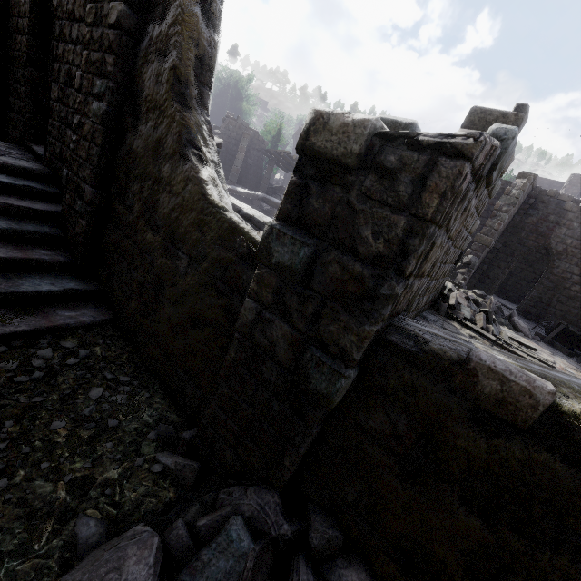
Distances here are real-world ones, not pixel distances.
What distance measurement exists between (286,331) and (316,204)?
122 cm

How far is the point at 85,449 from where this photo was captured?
11.2 feet

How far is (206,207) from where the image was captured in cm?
389

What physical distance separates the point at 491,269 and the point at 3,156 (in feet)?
74.4

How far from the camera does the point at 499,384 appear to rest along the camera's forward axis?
2145mm

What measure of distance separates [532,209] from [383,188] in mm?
20483

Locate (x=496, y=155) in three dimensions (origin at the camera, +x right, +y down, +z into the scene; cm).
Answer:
(172, -113, 244)

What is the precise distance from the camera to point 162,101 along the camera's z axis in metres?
4.38

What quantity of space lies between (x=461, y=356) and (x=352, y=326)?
3.05 feet

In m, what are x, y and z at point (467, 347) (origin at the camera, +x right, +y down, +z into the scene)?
(1.53, 0.49, 2.52)

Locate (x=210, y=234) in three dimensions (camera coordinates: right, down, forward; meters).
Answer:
(-1.07, -0.74, 3.86)

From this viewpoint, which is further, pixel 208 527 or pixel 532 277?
pixel 532 277

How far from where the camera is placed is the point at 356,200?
2.33 meters

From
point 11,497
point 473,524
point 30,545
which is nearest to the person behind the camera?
point 473,524

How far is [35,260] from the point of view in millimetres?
5402

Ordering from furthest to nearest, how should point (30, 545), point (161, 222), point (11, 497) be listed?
1. point (161, 222)
2. point (11, 497)
3. point (30, 545)

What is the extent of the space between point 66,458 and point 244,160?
25.7 meters

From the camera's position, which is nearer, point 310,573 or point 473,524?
point 473,524

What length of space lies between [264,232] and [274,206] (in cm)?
1842

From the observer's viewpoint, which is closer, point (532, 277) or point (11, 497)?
point (11, 497)

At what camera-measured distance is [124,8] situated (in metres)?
4.41

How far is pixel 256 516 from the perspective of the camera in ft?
9.80

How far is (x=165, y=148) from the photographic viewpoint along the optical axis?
14.4 feet
